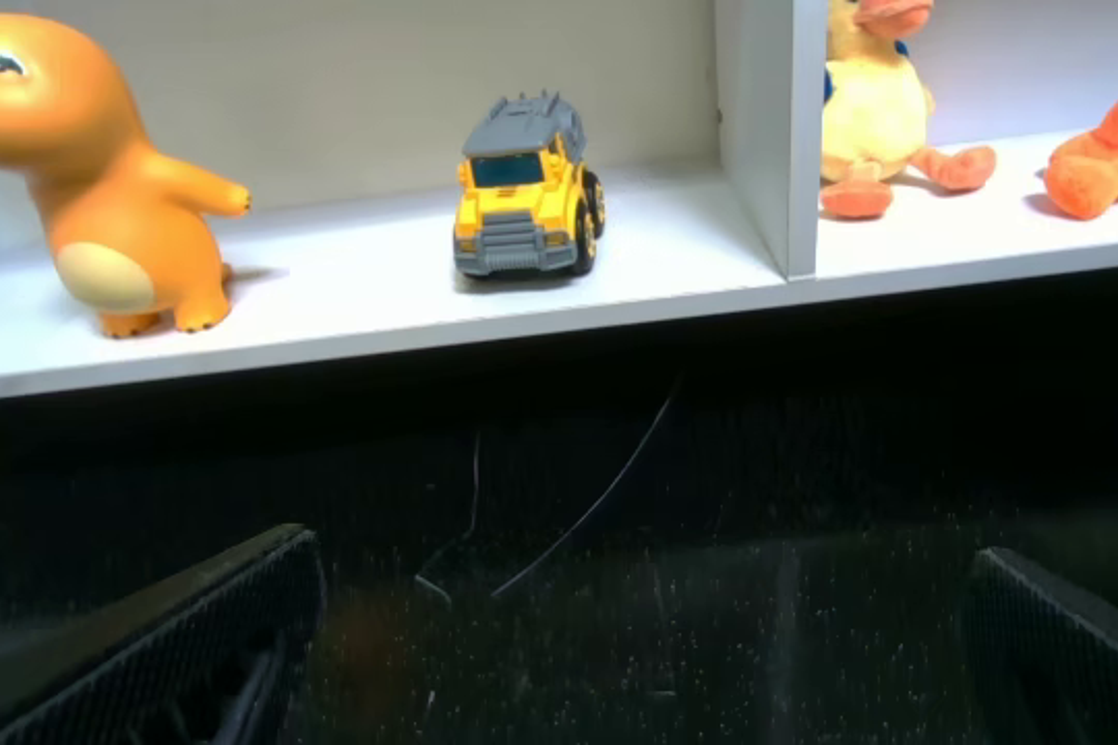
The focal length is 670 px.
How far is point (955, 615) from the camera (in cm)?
25.3
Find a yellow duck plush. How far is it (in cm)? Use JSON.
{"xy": [880, 102], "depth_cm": 33.1}
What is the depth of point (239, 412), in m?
0.435
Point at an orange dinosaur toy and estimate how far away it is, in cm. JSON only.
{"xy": [48, 112], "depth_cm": 26.3}
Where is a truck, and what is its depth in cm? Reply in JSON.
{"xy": [531, 218], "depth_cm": 30.1}
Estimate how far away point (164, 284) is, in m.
0.308
